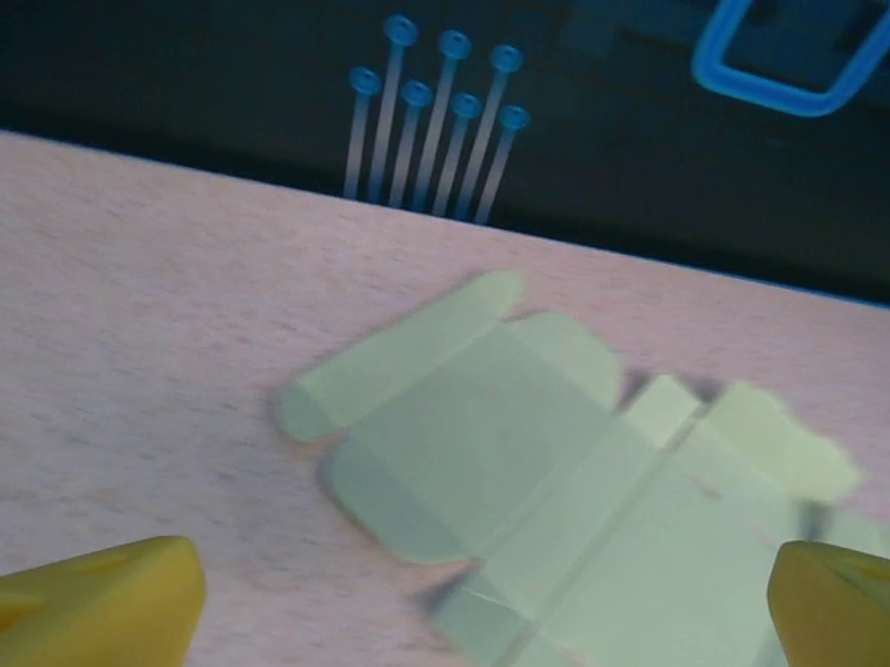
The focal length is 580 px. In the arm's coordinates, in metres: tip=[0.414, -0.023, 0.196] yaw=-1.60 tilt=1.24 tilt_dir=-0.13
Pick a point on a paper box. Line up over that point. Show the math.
Paper box: at (596, 477)
Spot straight below the gripper: below the image
Gap right in the image ~ 0.122 m
Gap up in the image ~ 0.146 m
Image right, in the arm's axes = (cos(yaw), sin(yaw)) = (cos(-1.60), sin(-1.60)) = (-0.029, -1.000)
Image up, in the arm's axes = (-sin(yaw), cos(yaw)) = (1.000, -0.029)
Move = gap right * image right + gap up * image up = 0.122 * (-0.029, -1.000) + 0.146 * (1.000, -0.029) = (0.142, -0.126) m
New position = tip + move = (0.414, -0.023) + (0.142, -0.126) = (0.556, -0.149) m
Length of the move = sqrt(0.142**2 + (-0.126)**2) = 0.190 m
Lined up before moving (within 0.02 m)? 0.190 >= 0.02, so no
